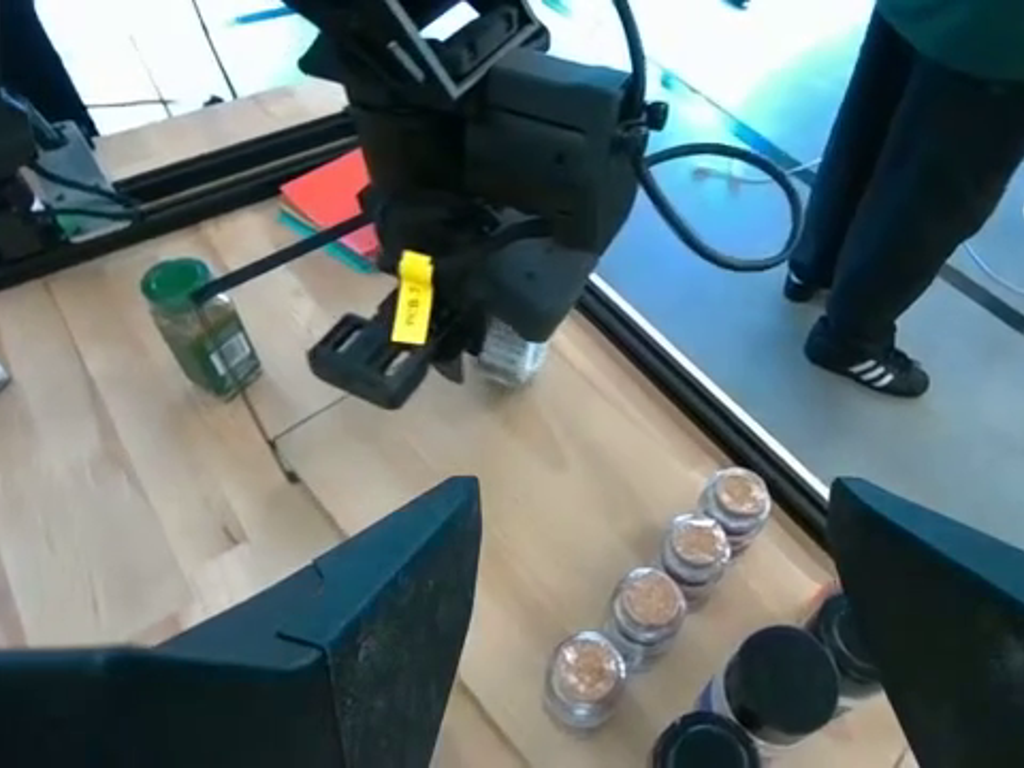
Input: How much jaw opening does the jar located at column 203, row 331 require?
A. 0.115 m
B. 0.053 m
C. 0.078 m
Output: B
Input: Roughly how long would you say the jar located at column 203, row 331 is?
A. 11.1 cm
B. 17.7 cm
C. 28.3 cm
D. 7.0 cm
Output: A
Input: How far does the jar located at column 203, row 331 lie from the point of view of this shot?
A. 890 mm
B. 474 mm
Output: B
